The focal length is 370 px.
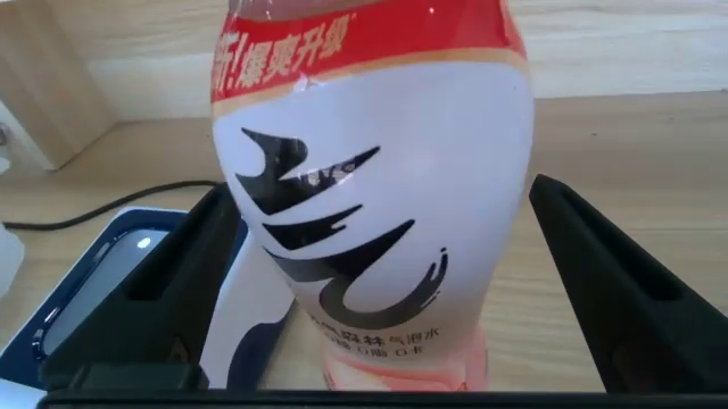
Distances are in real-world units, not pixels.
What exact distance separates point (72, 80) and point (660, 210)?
558 mm

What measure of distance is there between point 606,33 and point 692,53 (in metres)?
0.073

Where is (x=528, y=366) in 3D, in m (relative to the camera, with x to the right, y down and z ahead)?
(0.081, 0.078, 0.181)

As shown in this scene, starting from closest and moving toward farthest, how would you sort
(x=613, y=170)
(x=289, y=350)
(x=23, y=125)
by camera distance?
1. (x=289, y=350)
2. (x=613, y=170)
3. (x=23, y=125)

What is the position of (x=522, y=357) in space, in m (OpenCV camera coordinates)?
(0.080, 0.075, 0.184)

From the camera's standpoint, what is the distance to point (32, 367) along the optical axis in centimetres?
15.0

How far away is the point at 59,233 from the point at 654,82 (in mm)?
543

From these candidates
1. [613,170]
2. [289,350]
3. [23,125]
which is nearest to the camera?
[289,350]

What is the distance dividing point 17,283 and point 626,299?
1.279 ft

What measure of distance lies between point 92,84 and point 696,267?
0.570 metres

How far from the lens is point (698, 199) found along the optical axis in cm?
24.7

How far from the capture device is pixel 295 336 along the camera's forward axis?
0.211 m

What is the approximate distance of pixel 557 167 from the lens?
28.9 centimetres

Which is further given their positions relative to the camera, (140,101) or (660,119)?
(140,101)

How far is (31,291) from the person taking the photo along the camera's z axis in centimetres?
28.1

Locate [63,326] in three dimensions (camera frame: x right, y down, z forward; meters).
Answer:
(-0.129, 0.052, 0.160)

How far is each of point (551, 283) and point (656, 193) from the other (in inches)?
4.64

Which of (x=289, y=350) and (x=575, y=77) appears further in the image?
(x=575, y=77)

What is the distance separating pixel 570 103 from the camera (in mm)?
342

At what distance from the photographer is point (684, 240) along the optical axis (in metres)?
0.225

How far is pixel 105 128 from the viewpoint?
1.484 feet

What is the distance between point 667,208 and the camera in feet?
0.802
